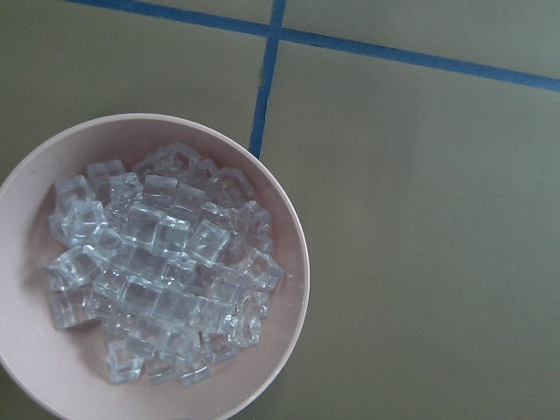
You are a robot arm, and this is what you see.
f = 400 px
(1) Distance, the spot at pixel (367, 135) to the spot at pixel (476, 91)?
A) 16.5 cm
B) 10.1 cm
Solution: B
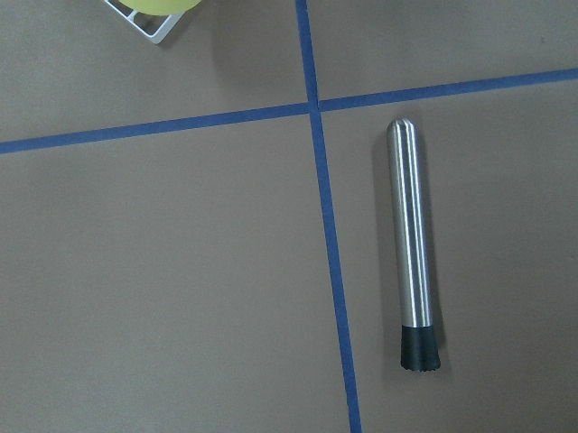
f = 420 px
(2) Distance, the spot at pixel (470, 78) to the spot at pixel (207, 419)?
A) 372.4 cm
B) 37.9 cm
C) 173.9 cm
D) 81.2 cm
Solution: B
